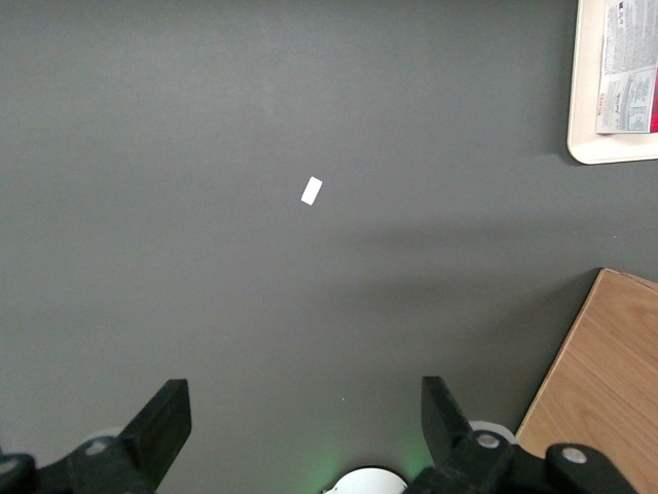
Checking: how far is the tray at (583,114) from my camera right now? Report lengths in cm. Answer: 53.4 centimetres.
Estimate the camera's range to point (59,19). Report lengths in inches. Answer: 20.5 inches.
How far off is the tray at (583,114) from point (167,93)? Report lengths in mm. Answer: 565 millimetres.
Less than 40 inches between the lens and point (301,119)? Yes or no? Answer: Yes.
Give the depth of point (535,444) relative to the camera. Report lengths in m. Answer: 0.626 metres.
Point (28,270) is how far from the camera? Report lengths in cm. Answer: 62.6 centimetres.
